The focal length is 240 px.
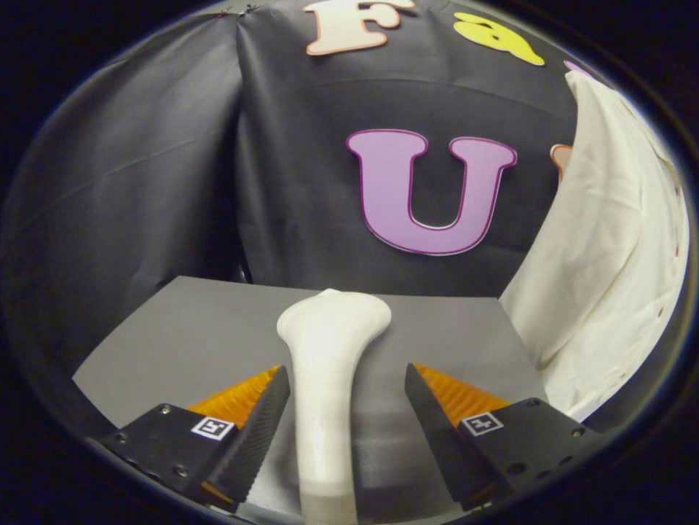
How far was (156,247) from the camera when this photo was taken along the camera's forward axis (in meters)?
0.381

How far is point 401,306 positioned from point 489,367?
0.469 feet

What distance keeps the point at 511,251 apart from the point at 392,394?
1.568ft

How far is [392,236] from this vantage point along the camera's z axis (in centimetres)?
52.7

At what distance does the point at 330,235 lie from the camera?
55.9 centimetres

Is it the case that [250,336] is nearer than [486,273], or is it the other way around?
[250,336]

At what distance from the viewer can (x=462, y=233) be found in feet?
1.559

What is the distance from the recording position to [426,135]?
402mm

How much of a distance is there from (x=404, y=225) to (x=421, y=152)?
186 mm

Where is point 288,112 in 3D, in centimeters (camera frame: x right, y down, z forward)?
(-13.9, -39.5, 43.2)

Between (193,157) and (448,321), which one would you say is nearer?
(448,321)

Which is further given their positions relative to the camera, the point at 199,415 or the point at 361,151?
the point at 361,151

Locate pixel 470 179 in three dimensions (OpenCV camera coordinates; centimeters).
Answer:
(24.0, -19.3, 41.0)

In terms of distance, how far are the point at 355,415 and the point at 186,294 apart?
32.3 cm

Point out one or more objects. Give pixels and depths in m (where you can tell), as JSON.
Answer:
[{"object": "white plastic garment steamer", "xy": [325, 378]}, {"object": "grey tabletop", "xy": [194, 329], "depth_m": 0.250}, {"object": "cream-white cloth garment", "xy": [609, 270]}]

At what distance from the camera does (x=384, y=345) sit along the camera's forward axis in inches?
9.30

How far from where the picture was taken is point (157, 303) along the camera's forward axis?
0.286 meters

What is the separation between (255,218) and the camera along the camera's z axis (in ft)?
1.800
